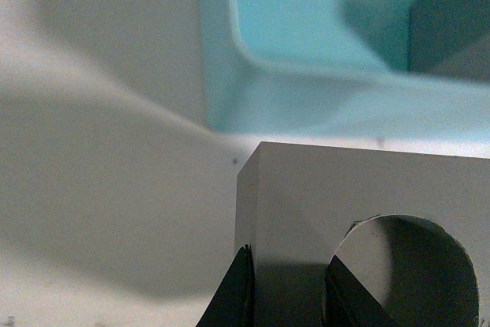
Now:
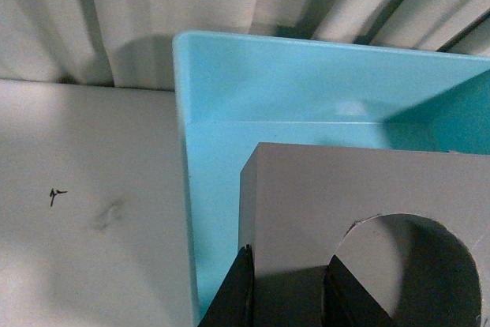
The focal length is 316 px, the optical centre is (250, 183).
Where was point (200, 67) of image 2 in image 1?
out of view
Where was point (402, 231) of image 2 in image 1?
moved
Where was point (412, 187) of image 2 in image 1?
moved
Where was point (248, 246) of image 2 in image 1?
on the gripper
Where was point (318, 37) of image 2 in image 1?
out of view
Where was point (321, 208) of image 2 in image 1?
moved
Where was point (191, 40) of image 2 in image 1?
out of view
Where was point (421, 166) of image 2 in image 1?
moved
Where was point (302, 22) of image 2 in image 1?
out of view
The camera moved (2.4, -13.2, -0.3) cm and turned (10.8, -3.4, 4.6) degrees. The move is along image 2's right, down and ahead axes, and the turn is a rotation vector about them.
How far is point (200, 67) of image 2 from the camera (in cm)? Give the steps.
In image 1: out of view, so can't triangulate
Depth by eye ≈ 24.7 cm
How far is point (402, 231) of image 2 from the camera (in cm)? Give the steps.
In image 1: it moved, so can't triangulate
Depth by eye ≈ 10.7 cm
